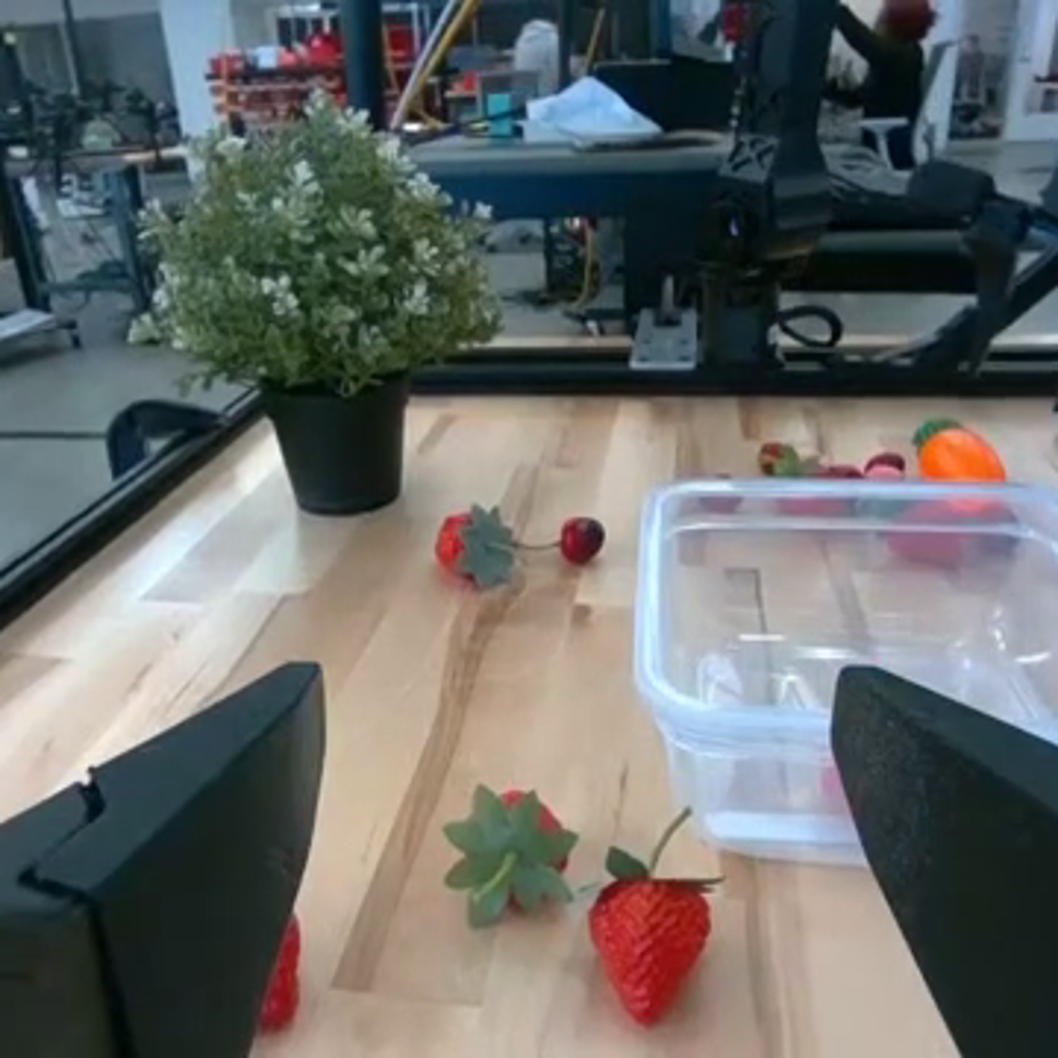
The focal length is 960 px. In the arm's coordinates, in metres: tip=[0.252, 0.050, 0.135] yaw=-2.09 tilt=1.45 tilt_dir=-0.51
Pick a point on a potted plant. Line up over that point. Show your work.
Potted plant: at (327, 292)
Where the gripper would land: below the image
Error right in the image ≈ -0.096 m
Error up in the image ≈ 0.384 m
Image right, in the arm's axes = (cos(yaw), sin(yaw)) = (cos(-2.09), sin(-2.09)) = (-0.496, -0.868)
Image up, in the arm's axes = (-sin(yaw), cos(yaw)) = (0.868, -0.496)
Move = error right · image right + error up · image up = -0.096 · (-0.496, -0.868) + 0.384 · (0.868, -0.496) = (0.381, -0.107) m
Goal = tip + move = (0.252, 0.050) + (0.381, -0.107) = (0.633, -0.057) m
Length of the move = √(0.381² + (-0.107)²) = 0.396 m
Lined up already (within 0.02 m)? 0.396 ≥ 0.02, so no
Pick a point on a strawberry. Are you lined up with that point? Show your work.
Strawberry: at (648, 921)
Where the gripper would land: below the image
Error right in the image ≈ 0.022 m
Error up in the image ≈ 0.092 m
Image right, in the arm's axes = (cos(yaw), sin(yaw)) = (cos(-2.09), sin(-2.09)) = (-0.496, -0.868)
Image up, in the arm's axes = (-sin(yaw), cos(yaw)) = (0.868, -0.496)
Move = error right · image right + error up · image up = 0.022 · (-0.496, -0.868) + 0.092 · (0.868, -0.496) = (0.069, -0.065) m
Goal = tip + move = (0.252, 0.050) + (0.069, -0.065) = (0.321, -0.015) m
Length of the move = √(0.069² + (-0.065)²) = 0.095 m
Lined up (within 0.02 m)? 0.095 ≥ 0.02, so no
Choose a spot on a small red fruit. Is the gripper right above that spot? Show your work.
Small red fruit: at (583, 533)
Where the gripper would land: below the image
Error right in the image ≈ 0.023 m
Error up in the image ≈ 0.338 m
Image right, in the arm's axes = (cos(yaw), sin(yaw)) = (cos(-2.09), sin(-2.09)) = (-0.496, -0.868)
Image up, in the arm's axes = (-sin(yaw), cos(yaw)) = (0.868, -0.496)
Move = error right · image right + error up · image up = 0.023 · (-0.496, -0.868) + 0.338 · (0.868, -0.496) = (0.282, -0.188) m
Goal = tip + move = (0.252, 0.050) + (0.282, -0.188) = (0.534, -0.138) m
Length of the move = √(0.282² + (-0.188)²) = 0.339 m
Lined up (within 0.02 m)? 0.339 ≥ 0.02, so no
